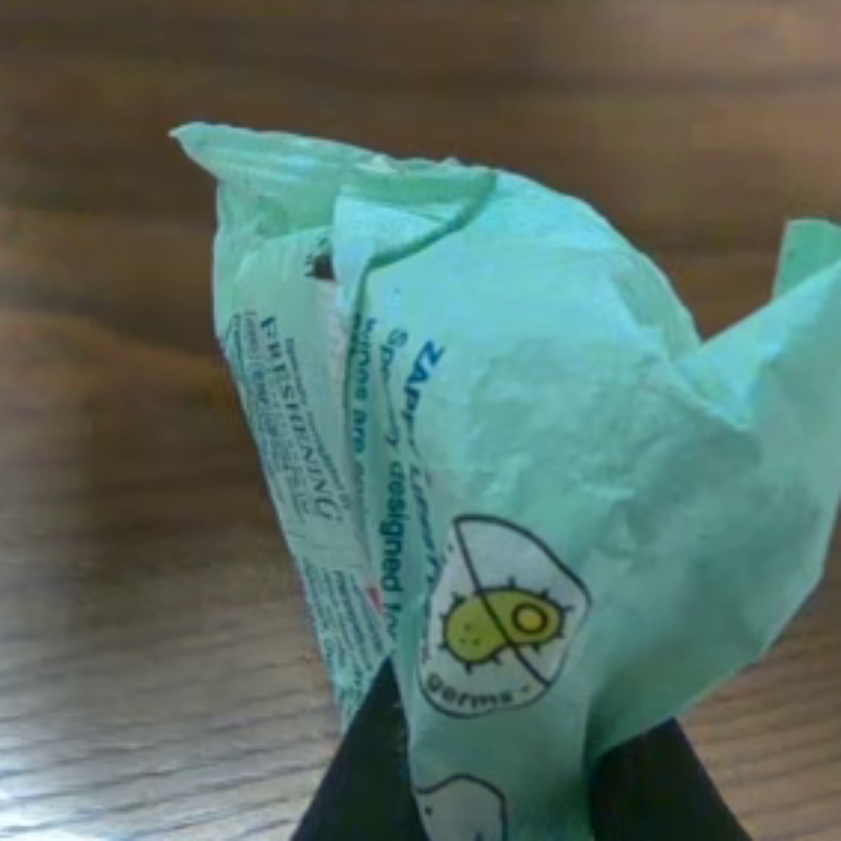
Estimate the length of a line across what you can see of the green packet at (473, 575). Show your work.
Actual size ≈ 5.3 cm
Opposite edges: (431, 837), (538, 186)
Size in the image = √((538 − 431)² + (837 − 186)²) = 660 px
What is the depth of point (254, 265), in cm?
9.7
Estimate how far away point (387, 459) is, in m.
0.074
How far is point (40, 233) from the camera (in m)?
0.138
